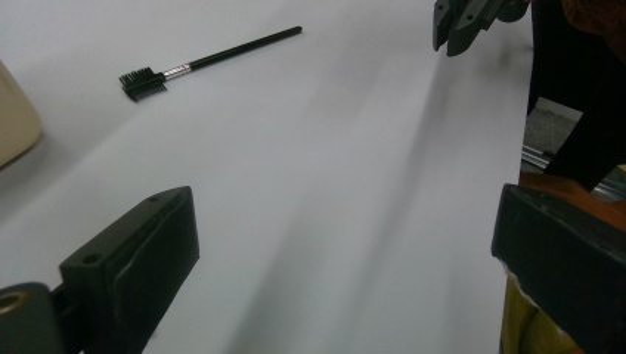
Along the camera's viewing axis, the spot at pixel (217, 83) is 10 inches out.
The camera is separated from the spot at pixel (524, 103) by 11 inches.
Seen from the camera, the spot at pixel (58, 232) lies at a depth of 6 inches.
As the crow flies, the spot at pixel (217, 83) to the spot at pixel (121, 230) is 8 inches.
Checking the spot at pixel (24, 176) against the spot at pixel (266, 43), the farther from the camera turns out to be the spot at pixel (266, 43).
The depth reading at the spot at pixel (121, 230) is 3 inches.
